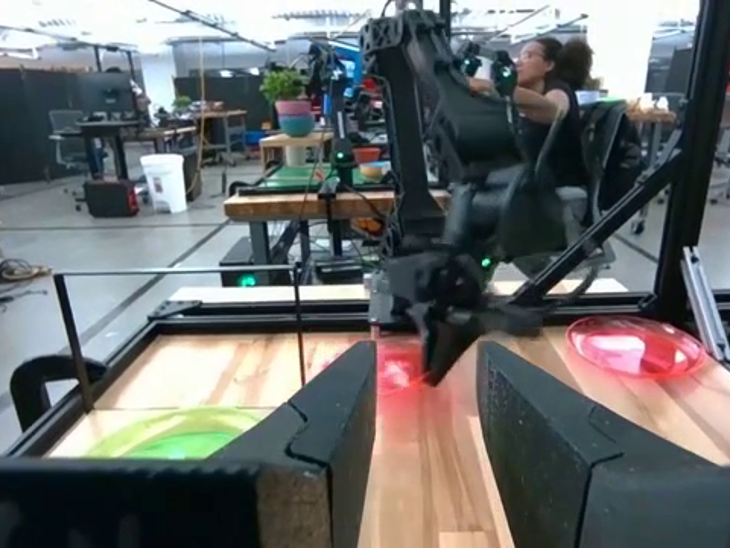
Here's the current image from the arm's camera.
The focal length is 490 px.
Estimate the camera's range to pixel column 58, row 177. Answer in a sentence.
The camera's distance to pixel column 58, row 177 comes out to 5.59 meters.
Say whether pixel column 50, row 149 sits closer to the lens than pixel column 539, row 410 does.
no
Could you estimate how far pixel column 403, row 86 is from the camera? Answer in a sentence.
The estimated depth of pixel column 403, row 86 from the camera is 0.63 meters.
